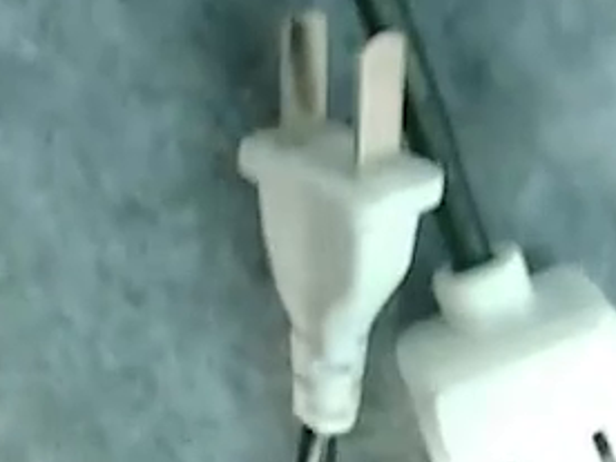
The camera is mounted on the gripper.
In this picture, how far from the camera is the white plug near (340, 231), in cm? Maybe 11.5 centimetres.
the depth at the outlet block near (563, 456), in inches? Roughly 4.9 inches from the viewpoint.
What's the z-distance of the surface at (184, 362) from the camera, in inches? 5.5 inches from the camera.
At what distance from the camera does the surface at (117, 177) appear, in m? Depth: 0.130 metres.
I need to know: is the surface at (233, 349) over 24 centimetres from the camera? Nope.
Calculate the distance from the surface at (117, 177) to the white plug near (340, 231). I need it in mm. 33 millimetres
